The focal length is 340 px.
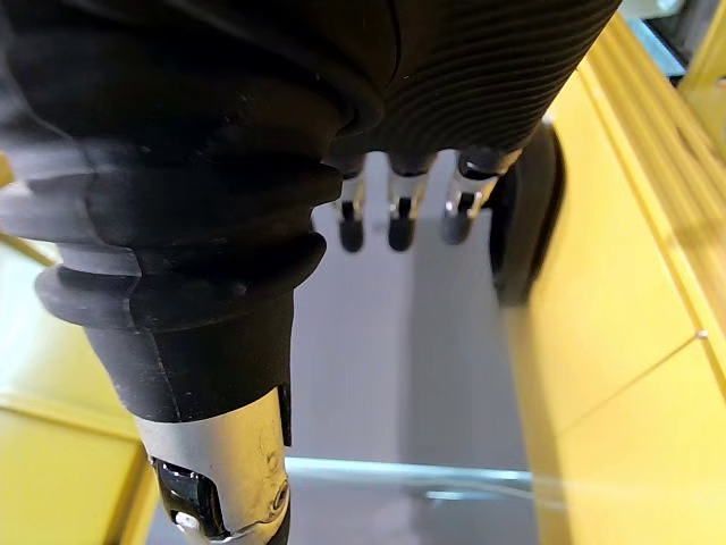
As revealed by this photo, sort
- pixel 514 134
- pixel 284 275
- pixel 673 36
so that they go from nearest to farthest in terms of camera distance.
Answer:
pixel 284 275 → pixel 514 134 → pixel 673 36

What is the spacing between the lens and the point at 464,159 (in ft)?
0.429

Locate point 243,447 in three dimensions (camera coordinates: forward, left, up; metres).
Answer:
(0.084, 0.027, -0.040)

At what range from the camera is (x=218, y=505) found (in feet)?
0.288

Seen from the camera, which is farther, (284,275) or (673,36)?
(673,36)

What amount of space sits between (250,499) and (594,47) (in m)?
0.399

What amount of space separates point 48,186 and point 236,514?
8.8 centimetres

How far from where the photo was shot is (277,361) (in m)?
0.081

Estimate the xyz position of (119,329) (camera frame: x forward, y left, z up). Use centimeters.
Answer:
(6.0, 4.2, -0.8)

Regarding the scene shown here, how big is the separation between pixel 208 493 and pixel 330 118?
9.2 cm

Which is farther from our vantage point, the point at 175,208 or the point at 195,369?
the point at 195,369

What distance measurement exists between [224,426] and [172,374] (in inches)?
0.73

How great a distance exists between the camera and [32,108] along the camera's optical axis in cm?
4.0

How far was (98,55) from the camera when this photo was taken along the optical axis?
0.123ft

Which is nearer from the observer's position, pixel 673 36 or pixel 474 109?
pixel 474 109

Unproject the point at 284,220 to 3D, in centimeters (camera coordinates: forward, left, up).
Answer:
(6.3, 1.3, 1.2)

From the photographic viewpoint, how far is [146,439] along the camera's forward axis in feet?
0.269

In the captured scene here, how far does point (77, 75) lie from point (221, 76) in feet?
0.052

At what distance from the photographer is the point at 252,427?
0.082 metres

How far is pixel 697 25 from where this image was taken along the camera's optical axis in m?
0.835

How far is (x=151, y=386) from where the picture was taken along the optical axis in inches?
2.81

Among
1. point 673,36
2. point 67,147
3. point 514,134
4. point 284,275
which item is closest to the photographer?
point 67,147
